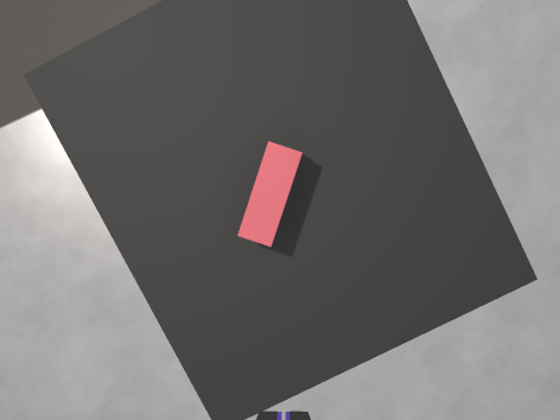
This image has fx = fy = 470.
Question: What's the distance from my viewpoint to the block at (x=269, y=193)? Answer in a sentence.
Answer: Judging by eye, the block at (x=269, y=193) is 38.5 cm from the camera.

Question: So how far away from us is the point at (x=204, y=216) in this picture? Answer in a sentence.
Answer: Seen from the camera, the point at (x=204, y=216) lies at a depth of 43.1 cm.

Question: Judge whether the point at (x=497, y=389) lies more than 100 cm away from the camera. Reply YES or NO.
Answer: NO

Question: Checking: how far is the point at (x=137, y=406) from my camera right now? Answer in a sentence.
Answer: From the viewpoint of this photo, the point at (x=137, y=406) is 45.2 cm away.

